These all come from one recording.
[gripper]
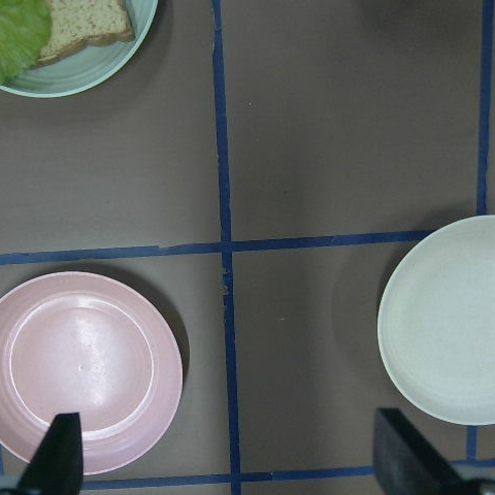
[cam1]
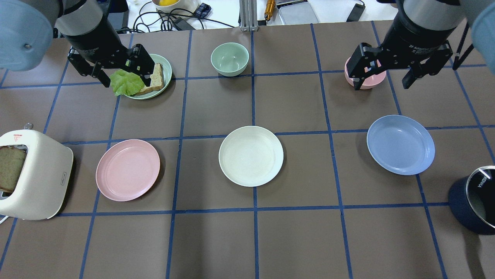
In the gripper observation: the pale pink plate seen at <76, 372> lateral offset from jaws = 125 mm to the left.
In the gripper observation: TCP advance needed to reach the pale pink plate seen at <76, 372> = 308 mm.
